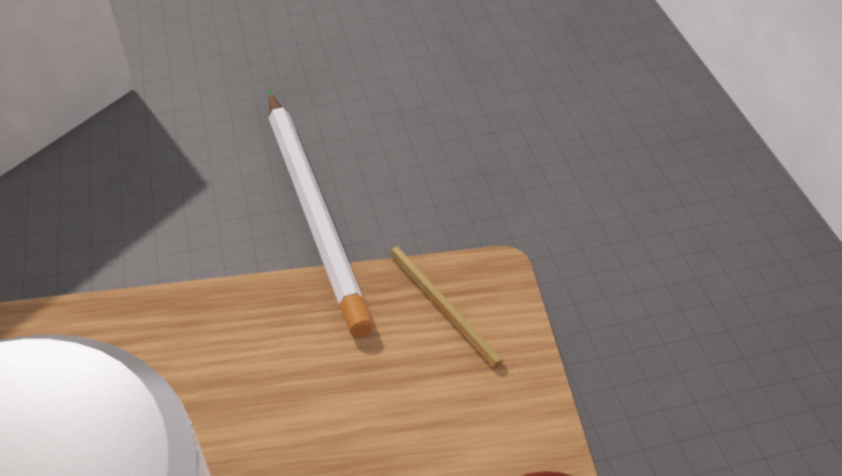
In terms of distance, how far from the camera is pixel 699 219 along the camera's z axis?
1.160ft

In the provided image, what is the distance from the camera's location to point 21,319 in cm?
31.7

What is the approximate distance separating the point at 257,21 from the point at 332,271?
17.7 centimetres

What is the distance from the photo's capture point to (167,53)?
42.5cm

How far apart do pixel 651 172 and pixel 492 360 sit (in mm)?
122

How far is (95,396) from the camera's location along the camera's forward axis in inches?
6.09

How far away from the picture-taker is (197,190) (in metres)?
0.36

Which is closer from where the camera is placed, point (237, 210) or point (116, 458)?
point (116, 458)

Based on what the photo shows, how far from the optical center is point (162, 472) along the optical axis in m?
0.14

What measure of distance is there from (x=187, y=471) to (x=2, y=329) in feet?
0.65

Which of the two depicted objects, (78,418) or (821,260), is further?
(821,260)

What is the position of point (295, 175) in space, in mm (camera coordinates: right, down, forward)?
(-51, -25, 357)

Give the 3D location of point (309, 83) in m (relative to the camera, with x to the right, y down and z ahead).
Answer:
(-0.052, -0.071, 0.410)

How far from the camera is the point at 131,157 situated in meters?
0.38

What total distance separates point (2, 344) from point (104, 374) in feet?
0.07

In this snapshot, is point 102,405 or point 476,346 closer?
point 102,405

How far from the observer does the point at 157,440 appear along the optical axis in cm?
14.9
